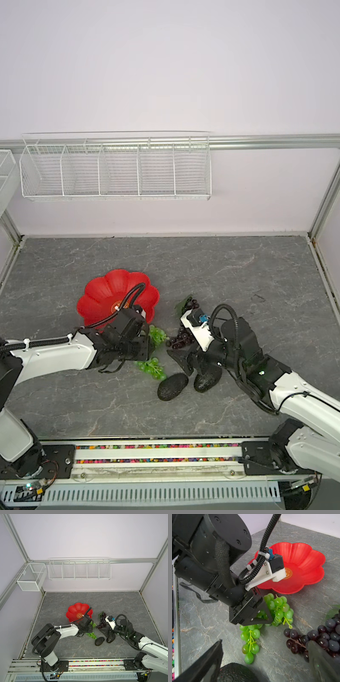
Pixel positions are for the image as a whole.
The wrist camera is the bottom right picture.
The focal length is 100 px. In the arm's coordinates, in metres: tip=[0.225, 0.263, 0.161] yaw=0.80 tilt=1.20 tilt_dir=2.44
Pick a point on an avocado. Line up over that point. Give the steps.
Avocado: at (238, 673)
Going straight down, the gripper lands at: (276, 667)
Offset right in the picture: about -0.065 m
Offset up in the picture: about -0.011 m
Picture right, in the arm's axes = (cos(yaw), sin(yaw)) = (cos(0.80), sin(0.80)) = (0.697, 0.717)
Picture up, in the arm's axes = (-sin(yaw), cos(yaw)) = (-0.717, 0.697)
Move = offset right * picture right + offset up * picture up = -0.065 * (0.697, 0.717) + (-0.011) * (-0.717, 0.697) = (-0.037, -0.054) m
Target = tip + move = (0.225, 0.263) + (-0.037, -0.054) = (0.188, 0.209) m
Length of the move = sqrt((-0.037)^2 + (-0.054)^2) = 0.065 m
Lined up already (within 0.02 m)? 0.065 >= 0.02, so no
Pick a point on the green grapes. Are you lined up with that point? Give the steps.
Green grapes: at (278, 602)
Going straight down, the gripper lands at: (276, 667)
Offset right in the picture: about 0.020 m
Offset up in the picture: about 0.109 m
Picture right, in the arm's axes = (cos(yaw), sin(yaw)) = (cos(0.80), sin(0.80)) = (0.697, 0.717)
Picture up, in the arm's axes = (-sin(yaw), cos(yaw)) = (-0.717, 0.697)
Move = offset right * picture right + offset up * picture up = 0.020 * (0.697, 0.717) + 0.109 * (-0.717, 0.697) = (-0.064, 0.090) m
Target = tip + move = (0.225, 0.263) + (-0.064, 0.090) = (0.161, 0.353) m
Length of the move = sqrt((-0.064)^2 + 0.090^2) = 0.110 m
Lined up (within 0.02 m)? 0.110 >= 0.02, so no
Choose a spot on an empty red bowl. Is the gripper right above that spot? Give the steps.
Empty red bowl: at (313, 555)
Going straight down, the gripper lands at: (276, 667)
Offset right in the picture: about 0.156 m
Offset up in the picture: about 0.287 m
Picture right, in the arm's axes = (cos(yaw), sin(yaw)) = (cos(0.80), sin(0.80)) = (0.697, 0.717)
Picture up, in the arm's axes = (-sin(yaw), cos(yaw)) = (-0.717, 0.697)
Move = offset right * picture right + offset up * picture up = 0.156 * (0.697, 0.717) + 0.287 * (-0.717, 0.697) = (-0.097, 0.312) m
Target = tip + move = (0.225, 0.263) + (-0.097, 0.312) = (0.128, 0.575) m
Length of the move = sqrt((-0.097)^2 + 0.312^2) = 0.327 m
Lined up (within 0.02 m)? 0.327 >= 0.02, so no
